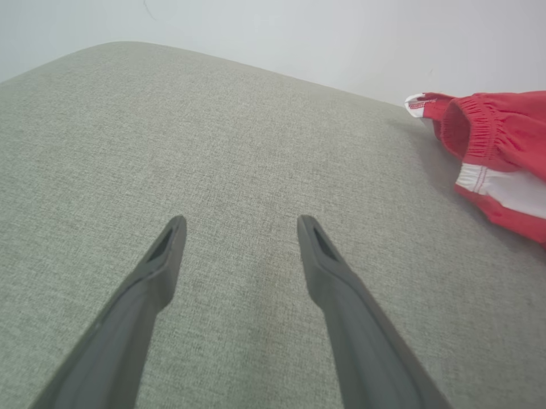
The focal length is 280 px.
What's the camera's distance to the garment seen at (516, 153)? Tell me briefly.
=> 20.8 centimeters, roughly.
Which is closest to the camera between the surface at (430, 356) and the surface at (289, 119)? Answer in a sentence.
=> The surface at (430, 356) is the nearer one.
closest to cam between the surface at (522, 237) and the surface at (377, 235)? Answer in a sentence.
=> The surface at (377, 235) is nearer the lens.
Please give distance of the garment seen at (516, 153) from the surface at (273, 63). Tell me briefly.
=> Straight line: 46.1 centimeters.
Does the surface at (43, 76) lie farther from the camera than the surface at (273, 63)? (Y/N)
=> N
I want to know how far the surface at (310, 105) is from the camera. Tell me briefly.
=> Maybe 32.2 centimeters.
